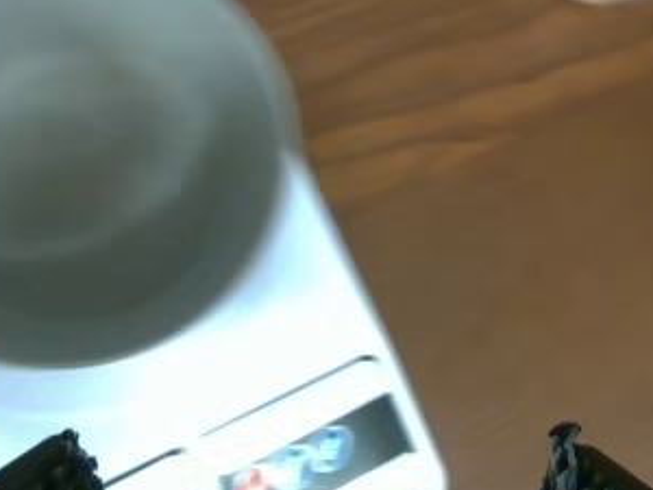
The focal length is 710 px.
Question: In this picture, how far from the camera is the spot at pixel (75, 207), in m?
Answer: 0.229 m.

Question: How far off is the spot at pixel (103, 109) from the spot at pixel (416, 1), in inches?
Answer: 6.0 in.

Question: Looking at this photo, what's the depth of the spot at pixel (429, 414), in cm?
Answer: 27.5 cm.

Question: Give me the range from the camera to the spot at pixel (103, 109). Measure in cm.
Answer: 23.5 cm.

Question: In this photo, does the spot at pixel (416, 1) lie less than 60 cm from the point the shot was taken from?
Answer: Yep.

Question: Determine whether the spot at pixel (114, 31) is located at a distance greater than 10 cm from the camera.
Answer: Yep.

